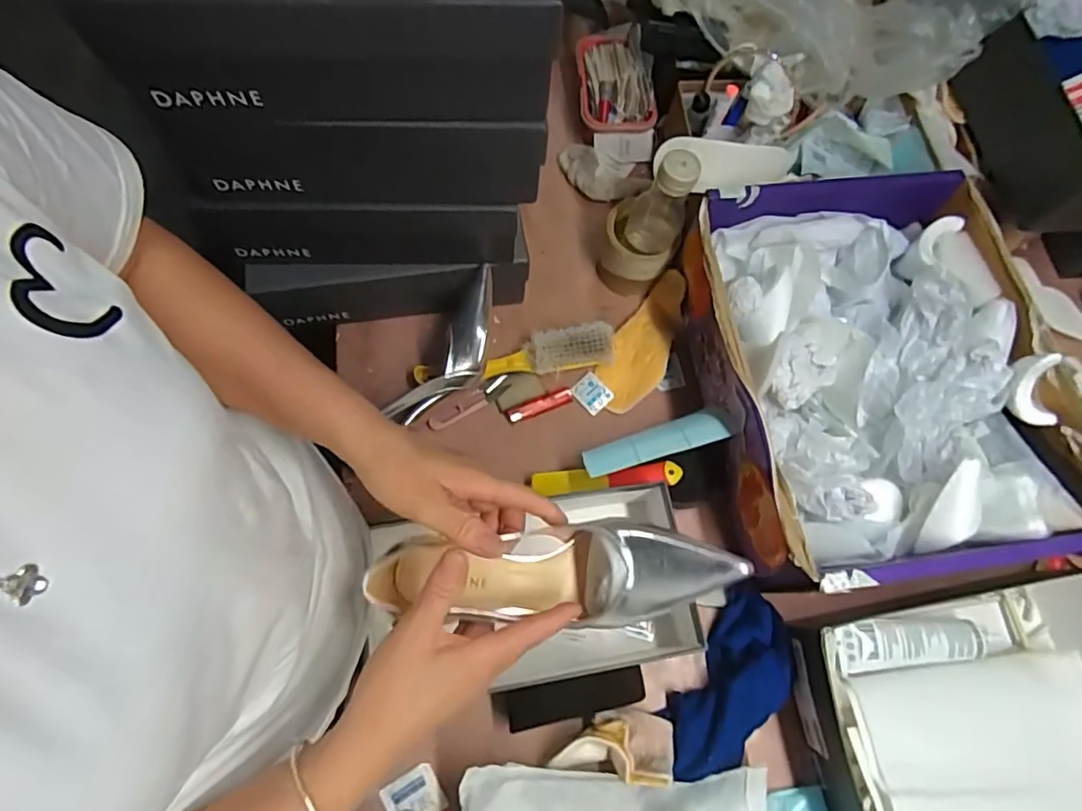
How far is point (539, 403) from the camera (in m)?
0.652
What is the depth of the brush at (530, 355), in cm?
66.2
